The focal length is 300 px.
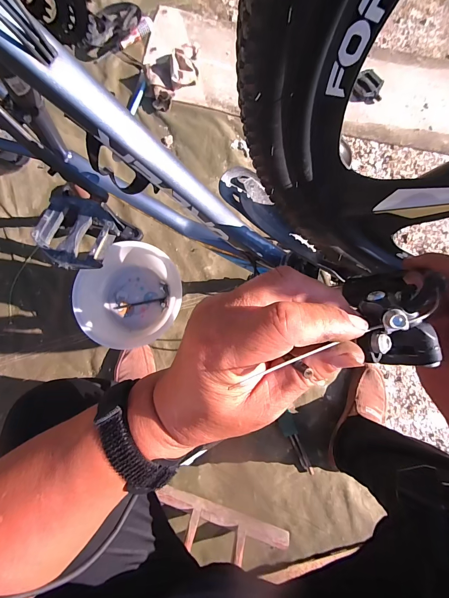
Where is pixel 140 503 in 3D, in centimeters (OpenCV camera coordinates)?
(-9.3, 22.7, 33.2)

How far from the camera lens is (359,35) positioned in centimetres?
16.3

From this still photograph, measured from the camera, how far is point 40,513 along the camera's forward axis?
0.192 meters

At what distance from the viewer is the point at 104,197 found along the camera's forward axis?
0.368 m

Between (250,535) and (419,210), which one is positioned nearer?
(419,210)

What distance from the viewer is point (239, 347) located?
143 millimetres

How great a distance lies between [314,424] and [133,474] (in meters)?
0.612

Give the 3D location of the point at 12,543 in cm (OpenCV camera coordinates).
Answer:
(-13.4, 15.5, 18.9)

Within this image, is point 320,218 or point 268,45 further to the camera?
point 320,218

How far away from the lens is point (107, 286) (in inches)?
29.63

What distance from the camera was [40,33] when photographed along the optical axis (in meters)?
0.282

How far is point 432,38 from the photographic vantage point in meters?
0.862

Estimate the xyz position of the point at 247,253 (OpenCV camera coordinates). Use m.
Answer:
(0.041, -0.079, 0.518)

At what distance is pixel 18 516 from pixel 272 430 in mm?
608

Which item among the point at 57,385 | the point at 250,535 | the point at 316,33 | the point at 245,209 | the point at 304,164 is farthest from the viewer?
the point at 250,535

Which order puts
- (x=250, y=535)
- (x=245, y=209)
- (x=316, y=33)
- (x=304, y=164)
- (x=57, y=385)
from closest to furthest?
(x=316, y=33) → (x=304, y=164) → (x=57, y=385) → (x=245, y=209) → (x=250, y=535)

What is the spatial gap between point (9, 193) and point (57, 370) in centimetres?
47.6

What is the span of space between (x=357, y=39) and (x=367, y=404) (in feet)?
2.259

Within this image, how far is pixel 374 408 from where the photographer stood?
2.219ft

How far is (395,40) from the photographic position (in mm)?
865

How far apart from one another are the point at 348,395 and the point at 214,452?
0.348m

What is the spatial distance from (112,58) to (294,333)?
1026mm

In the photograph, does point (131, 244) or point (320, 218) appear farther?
point (131, 244)
